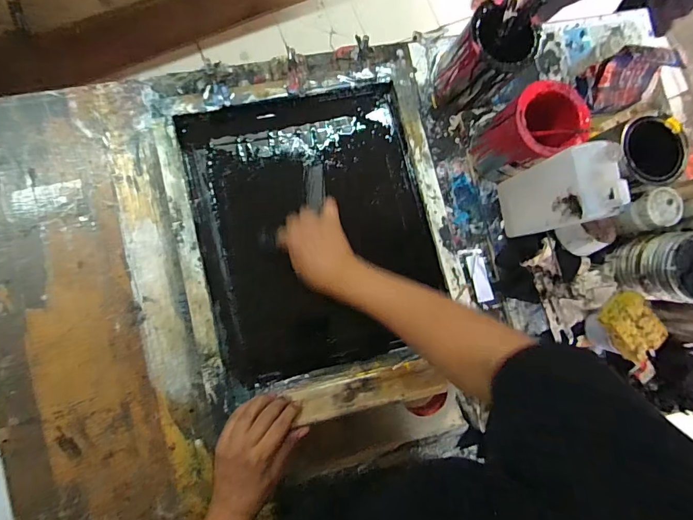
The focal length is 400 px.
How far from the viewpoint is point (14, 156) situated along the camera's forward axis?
61.2 cm

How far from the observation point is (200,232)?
0.618 metres

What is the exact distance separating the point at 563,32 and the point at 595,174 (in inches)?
16.64

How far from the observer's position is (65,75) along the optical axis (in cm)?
159.6

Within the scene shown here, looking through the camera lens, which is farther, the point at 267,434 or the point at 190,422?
the point at 190,422

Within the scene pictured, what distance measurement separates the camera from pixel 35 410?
1.935 feet

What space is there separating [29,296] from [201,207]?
0.944ft

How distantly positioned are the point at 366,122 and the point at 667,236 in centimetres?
50.4

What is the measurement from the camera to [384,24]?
1.643 m

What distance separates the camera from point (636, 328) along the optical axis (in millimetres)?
640

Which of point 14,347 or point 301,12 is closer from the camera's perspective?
point 14,347

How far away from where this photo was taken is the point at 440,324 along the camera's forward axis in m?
0.449

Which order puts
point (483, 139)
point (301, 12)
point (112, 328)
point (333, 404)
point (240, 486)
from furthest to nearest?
point (301, 12)
point (483, 139)
point (112, 328)
point (333, 404)
point (240, 486)

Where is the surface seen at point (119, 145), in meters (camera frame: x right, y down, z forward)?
(-0.360, -0.181, 0.633)

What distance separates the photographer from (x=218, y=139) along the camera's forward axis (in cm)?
64.2

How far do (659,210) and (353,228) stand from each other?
18.94 inches

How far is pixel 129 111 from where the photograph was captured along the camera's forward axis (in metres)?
0.638

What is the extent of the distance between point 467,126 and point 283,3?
4.109 ft

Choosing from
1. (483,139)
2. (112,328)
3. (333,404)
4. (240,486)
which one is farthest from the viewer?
(483,139)

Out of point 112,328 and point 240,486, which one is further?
point 112,328

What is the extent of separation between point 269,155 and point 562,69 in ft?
1.838

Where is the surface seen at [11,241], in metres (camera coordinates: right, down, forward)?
(-0.505, -0.028, 0.601)

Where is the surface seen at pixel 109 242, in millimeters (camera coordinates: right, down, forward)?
(-369, -27, 623)
